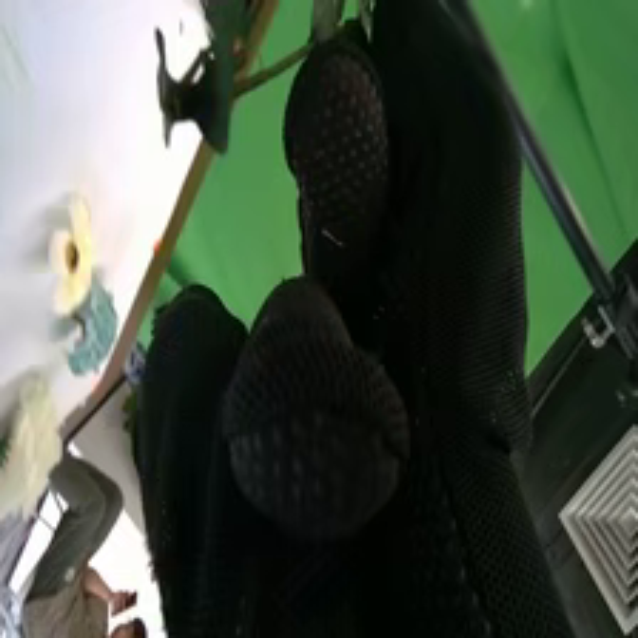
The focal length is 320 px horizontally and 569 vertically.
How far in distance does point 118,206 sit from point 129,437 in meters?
3.082

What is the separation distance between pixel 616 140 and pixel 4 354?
1.484 metres

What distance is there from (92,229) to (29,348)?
69 millimetres

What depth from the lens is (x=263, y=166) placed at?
124.5 centimetres

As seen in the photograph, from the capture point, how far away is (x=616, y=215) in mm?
1087

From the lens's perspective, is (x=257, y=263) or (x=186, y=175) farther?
(x=257, y=263)

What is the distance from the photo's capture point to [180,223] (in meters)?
0.388

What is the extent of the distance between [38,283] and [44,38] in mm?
113

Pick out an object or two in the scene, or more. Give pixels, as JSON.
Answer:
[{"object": "green stem", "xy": [274, 69]}]

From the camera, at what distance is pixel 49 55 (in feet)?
0.495

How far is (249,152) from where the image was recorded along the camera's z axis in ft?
4.069

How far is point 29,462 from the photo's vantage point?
0.241 metres

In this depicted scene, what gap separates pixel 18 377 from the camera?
244 mm

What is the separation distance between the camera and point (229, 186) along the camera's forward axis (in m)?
1.275

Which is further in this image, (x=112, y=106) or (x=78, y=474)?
(x=78, y=474)

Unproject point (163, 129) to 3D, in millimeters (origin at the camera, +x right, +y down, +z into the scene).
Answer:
(-130, -86, 262)

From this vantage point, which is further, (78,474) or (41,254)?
(78,474)

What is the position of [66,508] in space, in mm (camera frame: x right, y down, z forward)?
(-1594, 674, 1991)
